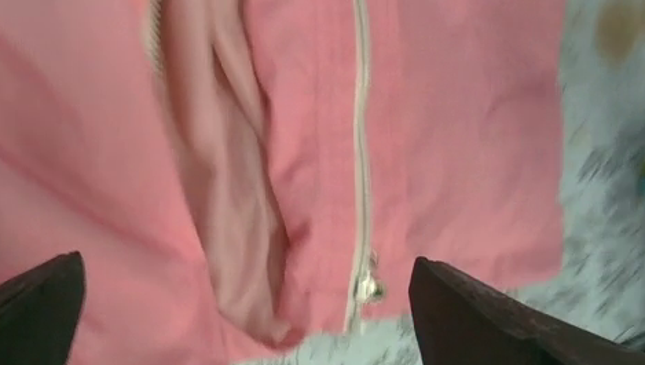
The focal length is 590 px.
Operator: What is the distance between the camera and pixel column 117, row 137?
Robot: 0.241 meters
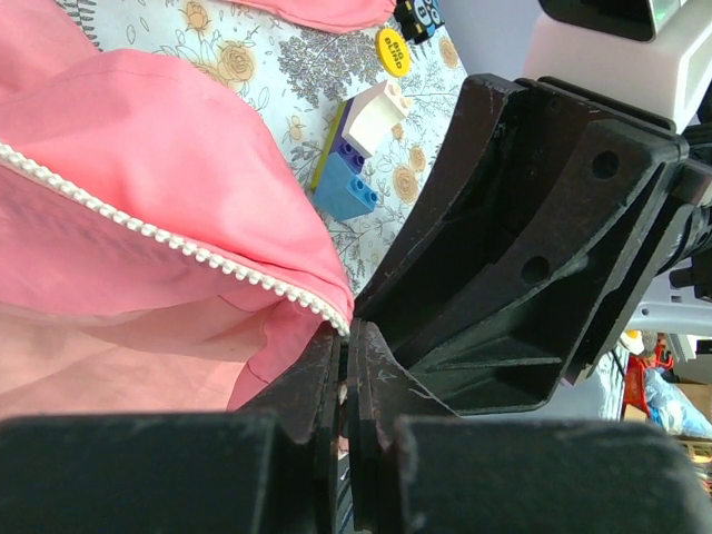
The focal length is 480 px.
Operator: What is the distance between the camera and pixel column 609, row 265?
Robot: 0.139 meters
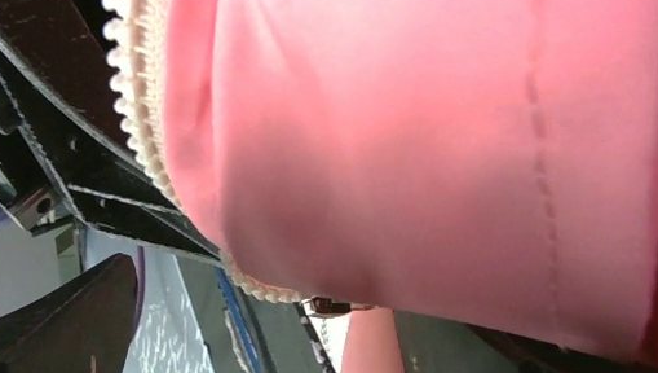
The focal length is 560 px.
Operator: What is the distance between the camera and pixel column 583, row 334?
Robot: 0.081 meters
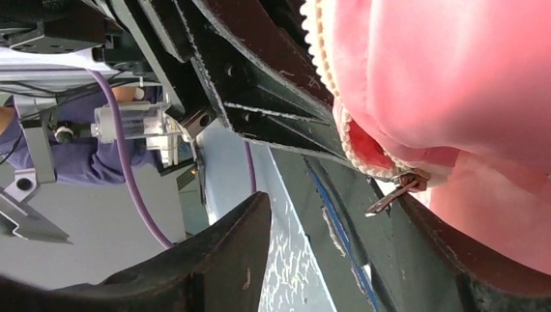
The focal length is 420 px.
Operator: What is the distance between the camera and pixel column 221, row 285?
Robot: 0.089 meters
